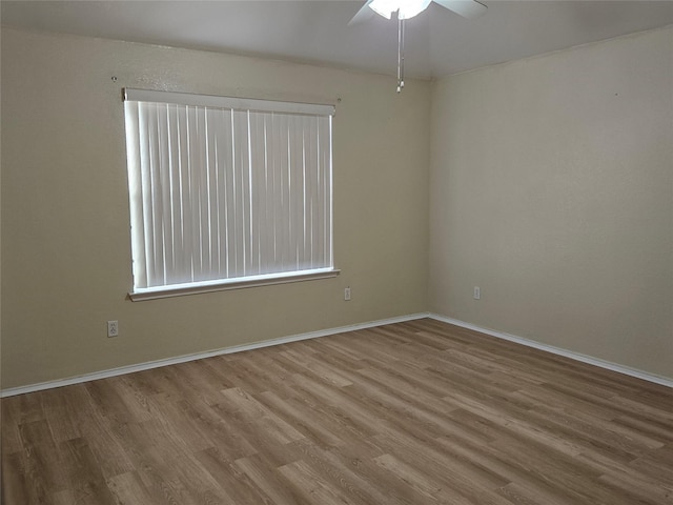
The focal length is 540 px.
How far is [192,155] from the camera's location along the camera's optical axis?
396 cm

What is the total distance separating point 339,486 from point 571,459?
1.15 metres

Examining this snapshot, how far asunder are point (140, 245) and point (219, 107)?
1.17m

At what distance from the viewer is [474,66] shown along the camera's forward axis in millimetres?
4633

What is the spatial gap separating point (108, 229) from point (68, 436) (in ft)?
4.60

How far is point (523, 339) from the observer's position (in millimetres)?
4496

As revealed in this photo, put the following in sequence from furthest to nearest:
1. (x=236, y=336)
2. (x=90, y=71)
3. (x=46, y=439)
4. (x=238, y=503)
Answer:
(x=236, y=336) > (x=90, y=71) > (x=46, y=439) > (x=238, y=503)

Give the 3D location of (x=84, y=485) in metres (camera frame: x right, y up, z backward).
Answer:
(-1.13, -1.04, -2.41)

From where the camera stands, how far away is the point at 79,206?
3.57 m

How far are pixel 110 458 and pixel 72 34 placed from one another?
259 centimetres

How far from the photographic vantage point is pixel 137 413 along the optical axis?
3145mm

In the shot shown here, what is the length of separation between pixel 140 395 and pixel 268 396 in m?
0.82

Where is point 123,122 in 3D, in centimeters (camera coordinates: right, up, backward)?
(-145, 88, -366)

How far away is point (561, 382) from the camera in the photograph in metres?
3.61

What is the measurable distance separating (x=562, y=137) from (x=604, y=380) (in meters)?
1.79

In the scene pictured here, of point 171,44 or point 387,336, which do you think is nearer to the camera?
point 171,44

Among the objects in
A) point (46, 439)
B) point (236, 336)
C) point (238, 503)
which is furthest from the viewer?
point (236, 336)

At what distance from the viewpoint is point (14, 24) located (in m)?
3.22

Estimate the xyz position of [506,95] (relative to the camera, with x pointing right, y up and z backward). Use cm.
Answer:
(141, 130, -446)

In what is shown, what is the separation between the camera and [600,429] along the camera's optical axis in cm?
292

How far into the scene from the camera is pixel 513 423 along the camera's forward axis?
3.01 m

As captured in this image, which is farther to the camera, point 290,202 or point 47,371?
point 290,202

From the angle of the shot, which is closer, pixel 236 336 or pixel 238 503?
pixel 238 503
